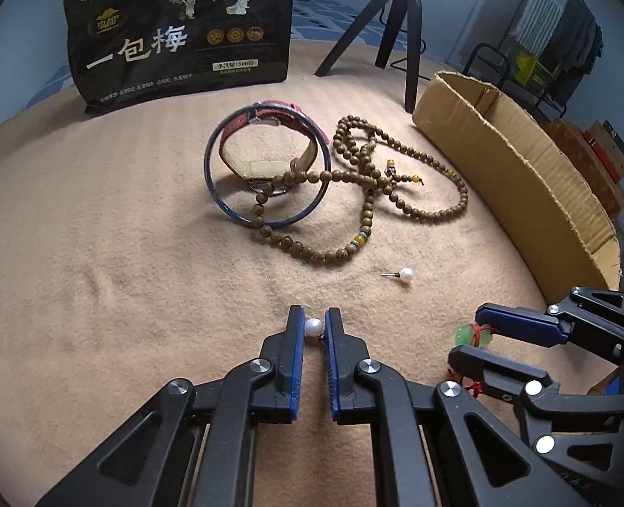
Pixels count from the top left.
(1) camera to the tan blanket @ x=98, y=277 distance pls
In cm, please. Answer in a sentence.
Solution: The estimated depth of the tan blanket @ x=98, y=277 from the camera is 11.8 cm.
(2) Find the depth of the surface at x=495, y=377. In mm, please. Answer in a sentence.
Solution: The surface at x=495, y=377 lies at roughly 89 mm from the camera.
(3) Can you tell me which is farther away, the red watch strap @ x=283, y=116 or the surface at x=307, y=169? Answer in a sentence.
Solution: In terms of distance to the camera, between the red watch strap @ x=283, y=116 and the surface at x=307, y=169 the larger belongs to the surface at x=307, y=169.
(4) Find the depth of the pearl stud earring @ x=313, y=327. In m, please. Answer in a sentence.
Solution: The distance between the lens and the pearl stud earring @ x=313, y=327 is 0.125 m.
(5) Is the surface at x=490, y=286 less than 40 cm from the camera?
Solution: Yes
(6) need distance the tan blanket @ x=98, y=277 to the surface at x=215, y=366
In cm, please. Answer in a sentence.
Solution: The surface at x=215, y=366 lies at a distance from the tan blanket @ x=98, y=277 of about 9.0 cm.
